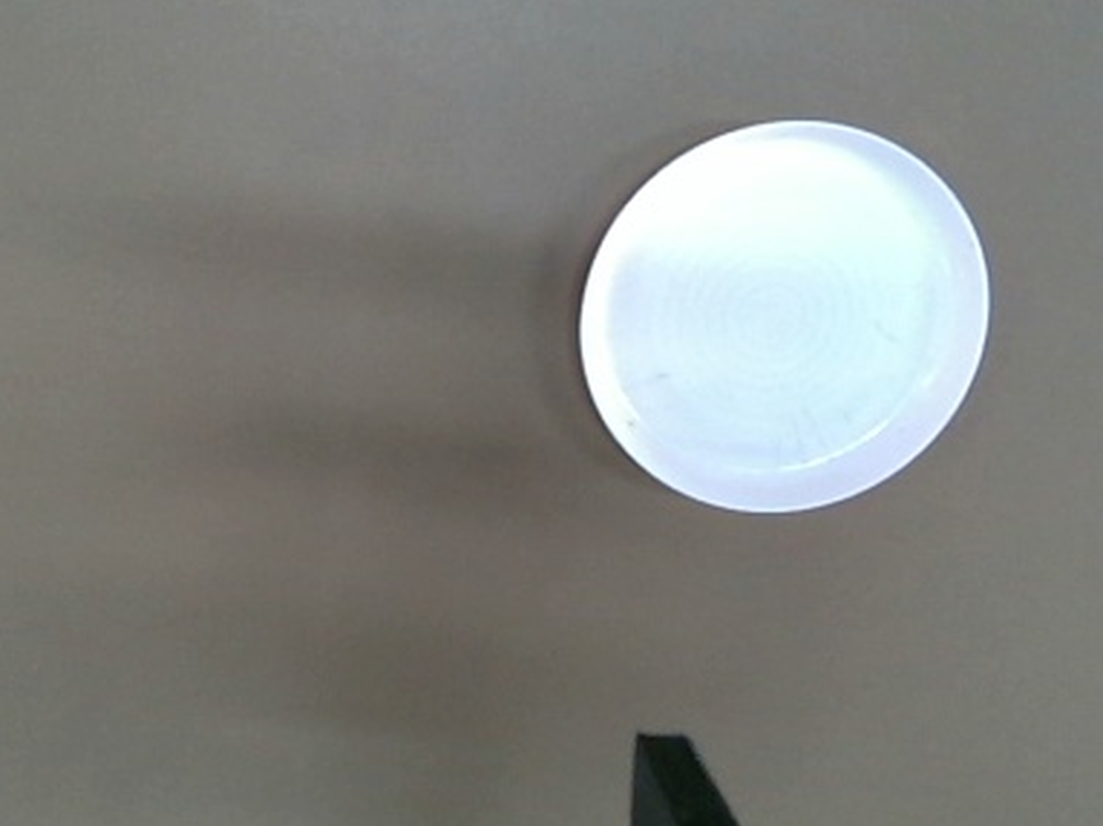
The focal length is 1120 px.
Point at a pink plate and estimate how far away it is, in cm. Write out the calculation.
Pixel: (787, 315)
Endpoints: (637, 464), (930, 171)
Apparent size = sqrt((930 - 637)^2 + (464 - 171)^2) = 414 px
Actual size ≈ 18.6 cm
Distance = focal length * actual size / apparent size = 1120 * 18.6 / 414 = 50.3 cm
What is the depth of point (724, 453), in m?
0.539
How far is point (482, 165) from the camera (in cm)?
51.8
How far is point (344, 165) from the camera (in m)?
0.521
